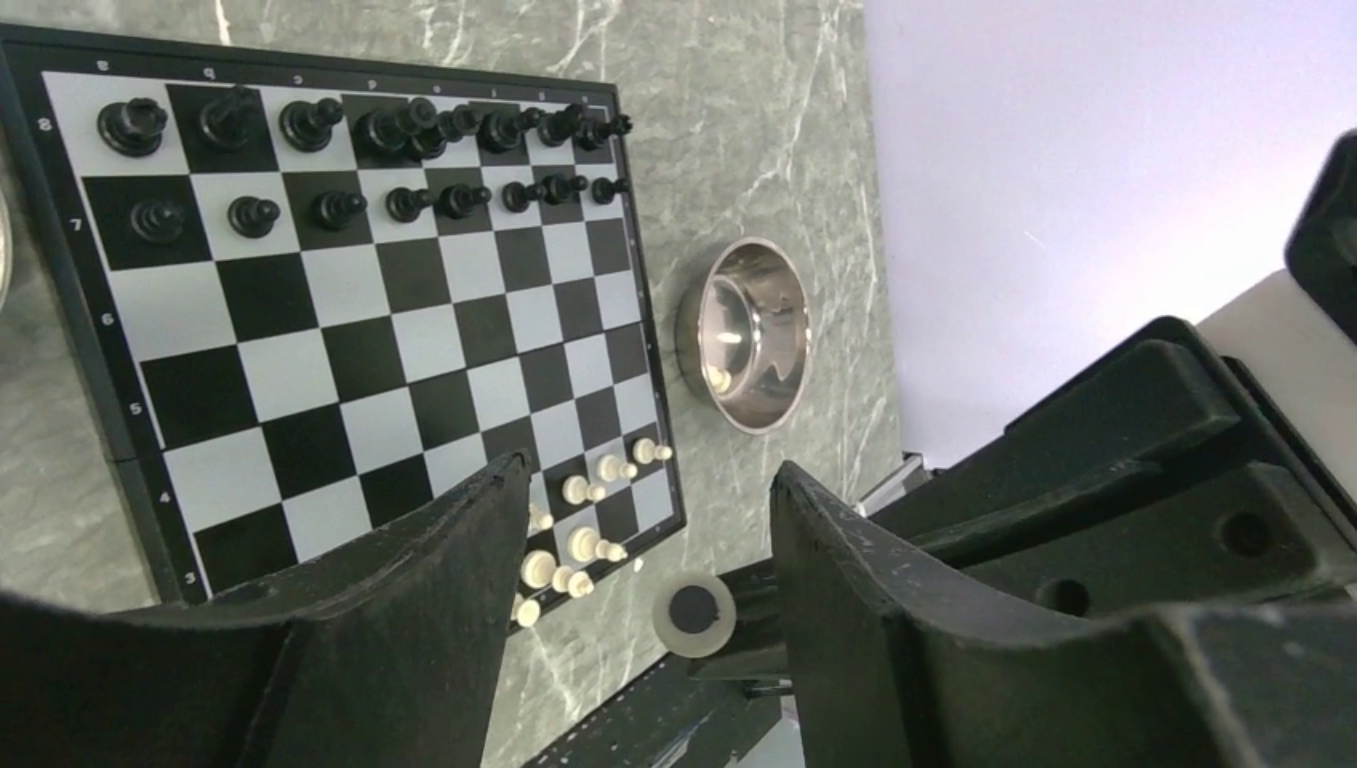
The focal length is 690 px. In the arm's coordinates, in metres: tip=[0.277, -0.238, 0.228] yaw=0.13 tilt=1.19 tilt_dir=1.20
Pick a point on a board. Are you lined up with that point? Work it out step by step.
Board: pixel (322, 364)
Spot straight below the gripper: (283, 447)
Gap right in the picture ~ 0.014 m
Gap up in the picture ~ 0.036 m
Picture right, in the arm's axes = (cos(yaw), sin(yaw)) = (cos(0.13), sin(0.13)) = (0.992, 0.130)
Picture up, in the arm's axes = (-sin(yaw), cos(yaw)) = (-0.130, 0.992)
Move = gap right * picture right + gap up * picture up = 0.014 * (0.992, 0.130) + 0.036 * (-0.130, 0.992) = (0.009, 0.038) m
Target = tip + move = (0.277, -0.238) + (0.009, 0.038) = (0.286, -0.200) m
Length of the move = sqrt(0.009**2 + 0.038**2) = 0.039 m
Lined up (within 0.02 m)? 0.039 >= 0.02, so no
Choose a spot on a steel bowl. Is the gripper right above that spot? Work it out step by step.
Steel bowl: pixel (741, 327)
Spot straight below the gripper: (283, 447)
Gap right in the picture ~ 0.326 m
Gap up in the picture ~ 0.090 m
Picture right, in the arm's axes = (cos(yaw), sin(yaw)) = (cos(0.13), sin(0.13)) = (0.992, 0.130)
Picture up, in the arm's axes = (-sin(yaw), cos(yaw)) = (-0.130, 0.992)
Move = gap right * picture right + gap up * picture up = 0.326 * (0.992, 0.130) + 0.090 * (-0.130, 0.992) = (0.312, 0.132) m
Target = tip + move = (0.277, -0.238) + (0.312, 0.132) = (0.589, -0.106) m
Length of the move = sqrt(0.312**2 + 0.132**2) = 0.339 m
Lined up (within 0.02 m)? 0.339 >= 0.02, so no
